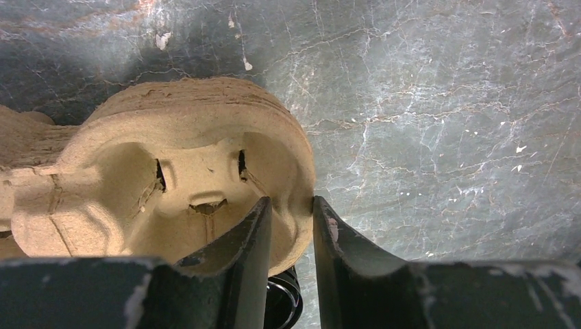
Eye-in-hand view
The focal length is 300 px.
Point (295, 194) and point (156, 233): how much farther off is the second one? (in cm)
2.4 centimetres
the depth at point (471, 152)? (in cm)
26.6 centimetres
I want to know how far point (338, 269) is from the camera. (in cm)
6.6 centimetres
